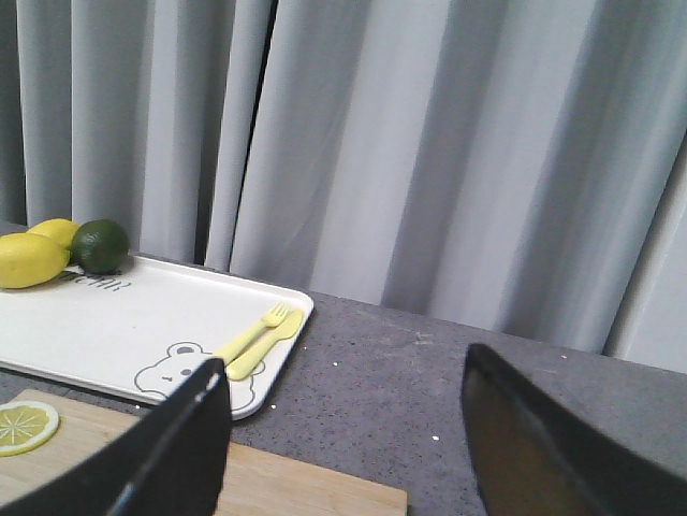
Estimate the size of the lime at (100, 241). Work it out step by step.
True size ≈ 6.7 cm
Endpoints: (100, 219), (100, 273)
Apparent size = 273 − 219 = 54 px
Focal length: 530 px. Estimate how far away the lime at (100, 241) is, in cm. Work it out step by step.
Distance = focal length × true size / apparent size = 530 × 6.7 / 54 = 65.8 cm
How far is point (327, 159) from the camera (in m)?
0.719
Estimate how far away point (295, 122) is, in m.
0.684
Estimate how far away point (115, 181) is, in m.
0.769
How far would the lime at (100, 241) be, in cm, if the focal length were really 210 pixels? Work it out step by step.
Distance = focal length × true size / apparent size = 210 × 6.7 / 54 = 26.1 cm
